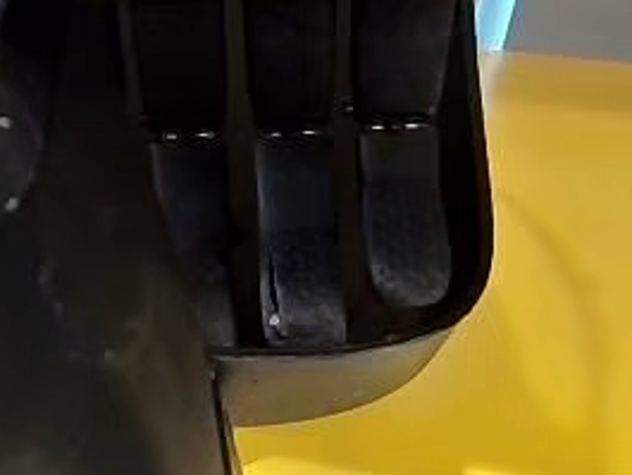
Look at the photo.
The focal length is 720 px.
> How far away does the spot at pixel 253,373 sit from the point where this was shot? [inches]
3.5 in
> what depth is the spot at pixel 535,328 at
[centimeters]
23.7 cm
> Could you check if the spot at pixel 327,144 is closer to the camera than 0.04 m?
no
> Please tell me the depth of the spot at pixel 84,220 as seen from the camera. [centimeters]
6.1 cm
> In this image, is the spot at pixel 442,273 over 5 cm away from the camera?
yes
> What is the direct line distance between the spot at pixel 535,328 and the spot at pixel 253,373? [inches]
6.5 in
